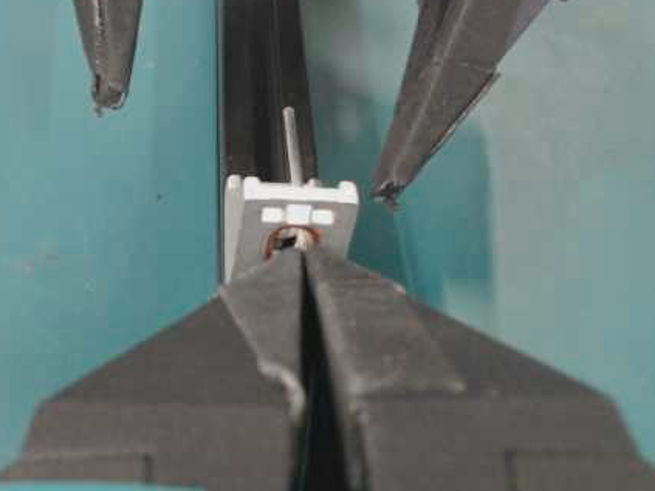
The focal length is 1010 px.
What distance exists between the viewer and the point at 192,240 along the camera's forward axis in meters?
0.24

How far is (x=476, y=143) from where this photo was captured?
0.917 feet

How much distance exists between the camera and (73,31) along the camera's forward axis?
28.1cm

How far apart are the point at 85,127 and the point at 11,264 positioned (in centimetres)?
4.8

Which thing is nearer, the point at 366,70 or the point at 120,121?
the point at 120,121

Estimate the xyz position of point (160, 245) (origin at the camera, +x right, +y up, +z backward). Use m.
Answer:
(-0.039, 0.000, -0.236)

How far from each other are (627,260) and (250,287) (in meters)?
0.16

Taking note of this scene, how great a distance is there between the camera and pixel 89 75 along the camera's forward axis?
270 millimetres

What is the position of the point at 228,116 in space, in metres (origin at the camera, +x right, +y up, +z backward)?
(-0.021, 0.027, -0.214)

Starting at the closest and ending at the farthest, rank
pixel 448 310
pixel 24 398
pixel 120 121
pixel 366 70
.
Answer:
pixel 24 398
pixel 448 310
pixel 120 121
pixel 366 70

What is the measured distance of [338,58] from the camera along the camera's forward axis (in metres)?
0.29

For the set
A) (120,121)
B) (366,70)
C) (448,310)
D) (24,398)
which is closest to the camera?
(24,398)

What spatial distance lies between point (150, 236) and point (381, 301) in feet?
0.42

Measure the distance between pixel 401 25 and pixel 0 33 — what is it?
0.12m

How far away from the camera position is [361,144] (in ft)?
0.89

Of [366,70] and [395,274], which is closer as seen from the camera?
[395,274]

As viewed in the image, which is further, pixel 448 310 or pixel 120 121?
pixel 120 121

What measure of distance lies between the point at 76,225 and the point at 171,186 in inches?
1.03

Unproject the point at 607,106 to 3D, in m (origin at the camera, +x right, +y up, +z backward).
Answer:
(0.082, 0.041, -0.300)

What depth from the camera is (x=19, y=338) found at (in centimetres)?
21.2

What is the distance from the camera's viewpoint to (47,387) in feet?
0.68

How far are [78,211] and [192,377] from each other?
15.7cm

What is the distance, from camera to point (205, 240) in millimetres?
239
